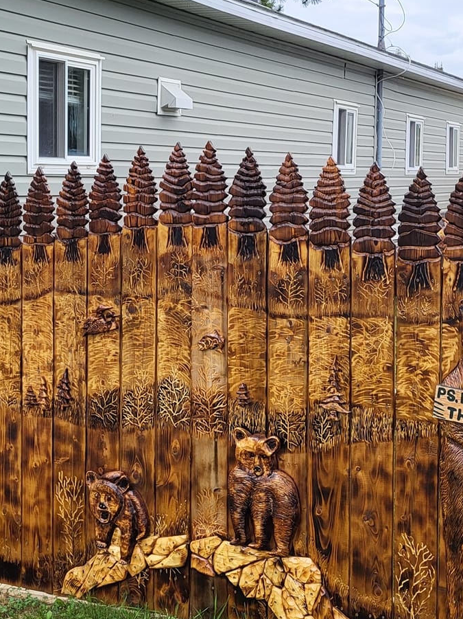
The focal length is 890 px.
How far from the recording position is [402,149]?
1659cm

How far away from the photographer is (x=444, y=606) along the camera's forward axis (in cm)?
271

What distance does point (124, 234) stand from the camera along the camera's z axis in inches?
124

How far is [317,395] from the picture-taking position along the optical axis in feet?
9.32

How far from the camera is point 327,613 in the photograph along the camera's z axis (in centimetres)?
288

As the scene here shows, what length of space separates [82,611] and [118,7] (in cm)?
652

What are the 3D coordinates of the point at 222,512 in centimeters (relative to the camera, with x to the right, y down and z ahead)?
(-3, 66, 302)

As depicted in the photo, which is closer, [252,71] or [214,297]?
[214,297]

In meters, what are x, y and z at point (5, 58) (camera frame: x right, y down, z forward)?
(-1.77, -1.98, 7.03)

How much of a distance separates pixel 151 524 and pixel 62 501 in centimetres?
38

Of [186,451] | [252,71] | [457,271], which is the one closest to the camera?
[457,271]

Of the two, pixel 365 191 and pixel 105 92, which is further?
pixel 105 92

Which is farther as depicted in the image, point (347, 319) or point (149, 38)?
point (149, 38)

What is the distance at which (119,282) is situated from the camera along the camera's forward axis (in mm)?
3178

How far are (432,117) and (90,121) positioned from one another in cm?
1149

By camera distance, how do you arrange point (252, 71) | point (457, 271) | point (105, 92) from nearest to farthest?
point (457, 271) → point (105, 92) → point (252, 71)

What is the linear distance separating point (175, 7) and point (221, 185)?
6.83 meters

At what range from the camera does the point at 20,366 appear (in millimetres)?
3412

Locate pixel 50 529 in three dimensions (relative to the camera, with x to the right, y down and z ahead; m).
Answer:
(-0.66, 0.79, 3.38)

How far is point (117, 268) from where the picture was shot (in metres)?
3.18

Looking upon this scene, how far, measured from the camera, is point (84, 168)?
8101 millimetres

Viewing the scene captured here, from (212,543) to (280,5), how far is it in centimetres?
2960

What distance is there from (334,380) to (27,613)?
141 centimetres
